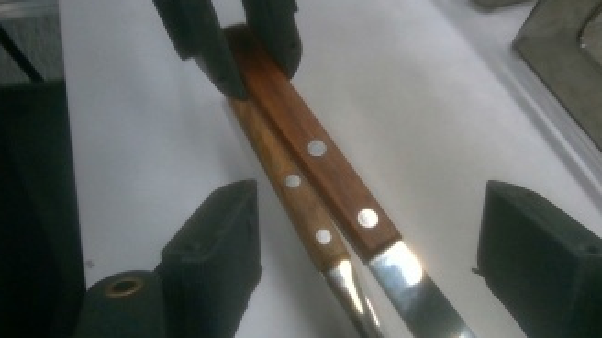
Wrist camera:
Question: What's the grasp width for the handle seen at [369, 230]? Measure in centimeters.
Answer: 1.2 cm

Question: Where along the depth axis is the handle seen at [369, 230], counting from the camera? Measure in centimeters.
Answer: 9.3 cm

